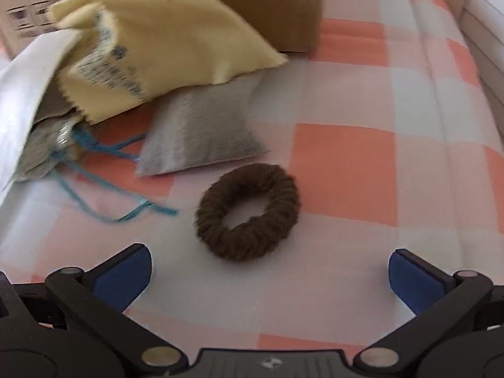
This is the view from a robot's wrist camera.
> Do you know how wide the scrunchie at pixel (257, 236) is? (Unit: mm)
46 mm
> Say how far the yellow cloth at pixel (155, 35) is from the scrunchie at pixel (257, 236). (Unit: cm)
10.9 cm
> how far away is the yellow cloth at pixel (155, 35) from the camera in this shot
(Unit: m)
0.169 m
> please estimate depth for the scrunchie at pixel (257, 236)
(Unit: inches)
5.8 in
